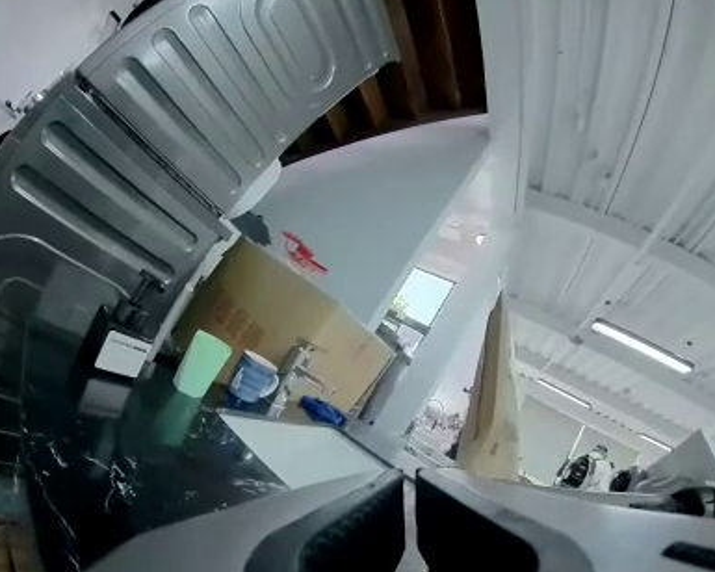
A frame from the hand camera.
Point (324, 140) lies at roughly 2.038 m from the camera.
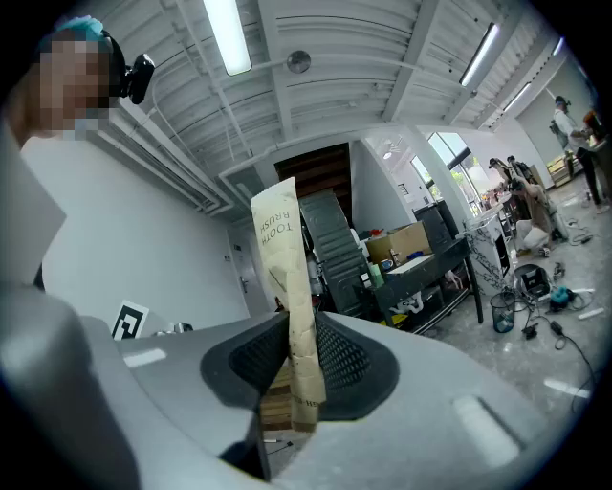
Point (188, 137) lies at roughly 1.149 m from the camera.
